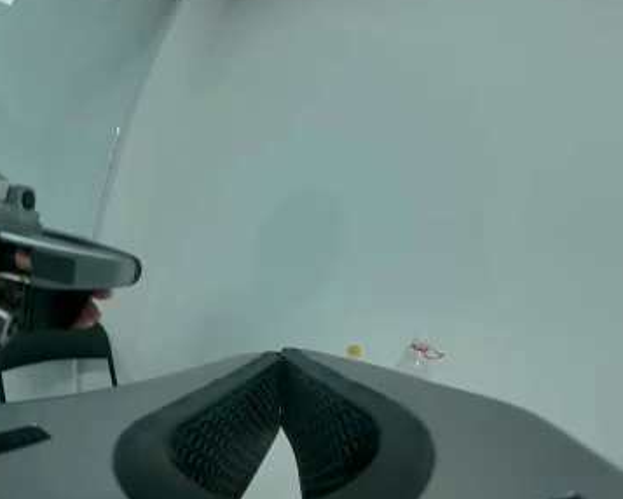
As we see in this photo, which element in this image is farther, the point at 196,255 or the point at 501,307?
the point at 196,255

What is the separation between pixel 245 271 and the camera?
2.805 ft

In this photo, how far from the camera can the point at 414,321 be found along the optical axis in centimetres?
62.0

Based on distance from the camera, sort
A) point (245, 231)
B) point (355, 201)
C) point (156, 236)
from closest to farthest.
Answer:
point (355, 201)
point (245, 231)
point (156, 236)

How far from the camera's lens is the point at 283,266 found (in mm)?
797

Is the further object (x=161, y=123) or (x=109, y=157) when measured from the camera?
(x=161, y=123)

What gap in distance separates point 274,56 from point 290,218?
715 millimetres

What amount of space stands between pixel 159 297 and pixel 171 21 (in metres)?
1.346

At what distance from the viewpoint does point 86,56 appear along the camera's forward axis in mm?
665

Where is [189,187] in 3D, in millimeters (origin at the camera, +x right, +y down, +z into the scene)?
(-528, -263, 1043)

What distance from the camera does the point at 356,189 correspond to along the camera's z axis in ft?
2.354

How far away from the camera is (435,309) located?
23.73 inches

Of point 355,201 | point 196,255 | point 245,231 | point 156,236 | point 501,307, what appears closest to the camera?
point 501,307

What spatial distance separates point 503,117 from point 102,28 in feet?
4.883

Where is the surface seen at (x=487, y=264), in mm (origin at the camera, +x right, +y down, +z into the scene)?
(408, 41, 559)

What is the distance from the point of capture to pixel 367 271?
684mm

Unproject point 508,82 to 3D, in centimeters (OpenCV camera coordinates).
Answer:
(54.5, -43.0, 54.4)

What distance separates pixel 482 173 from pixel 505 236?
0.526 feet

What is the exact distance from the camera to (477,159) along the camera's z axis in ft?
1.909

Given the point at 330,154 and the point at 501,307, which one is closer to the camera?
the point at 501,307

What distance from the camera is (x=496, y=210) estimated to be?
0.557 metres

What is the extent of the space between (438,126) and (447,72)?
0.185 metres

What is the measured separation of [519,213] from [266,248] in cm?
70.1
